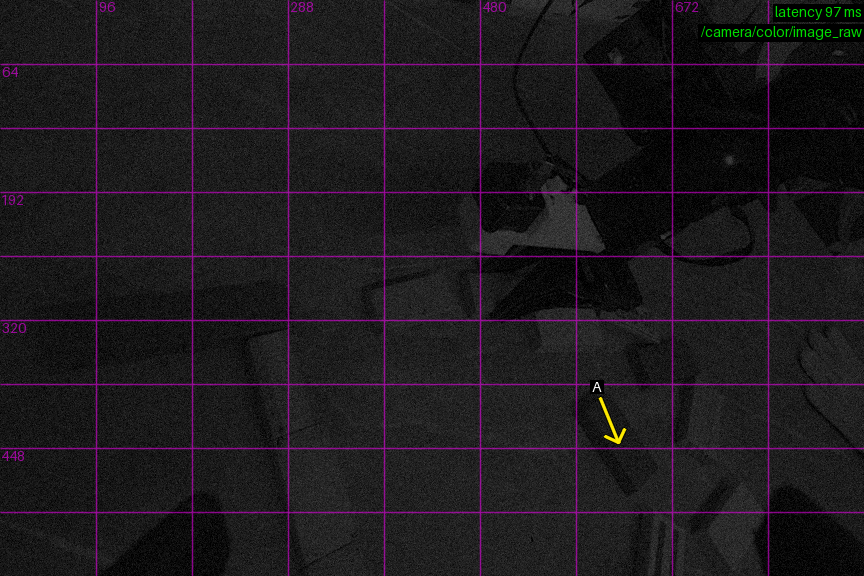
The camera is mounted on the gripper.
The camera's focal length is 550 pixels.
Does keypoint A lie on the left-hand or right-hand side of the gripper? Right.
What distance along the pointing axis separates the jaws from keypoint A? Approximately 22.1 cm.
